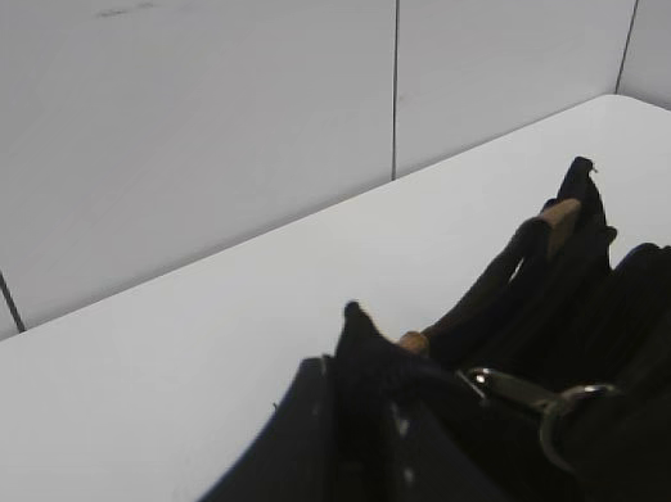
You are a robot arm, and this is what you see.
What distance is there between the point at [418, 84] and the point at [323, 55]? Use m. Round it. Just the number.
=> 0.12
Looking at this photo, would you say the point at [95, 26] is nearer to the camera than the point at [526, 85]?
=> yep
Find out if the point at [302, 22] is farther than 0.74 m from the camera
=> nope
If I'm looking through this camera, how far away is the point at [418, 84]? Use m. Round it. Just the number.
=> 0.62
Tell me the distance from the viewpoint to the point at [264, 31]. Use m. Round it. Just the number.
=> 0.50
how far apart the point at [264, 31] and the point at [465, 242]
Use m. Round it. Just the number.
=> 0.25
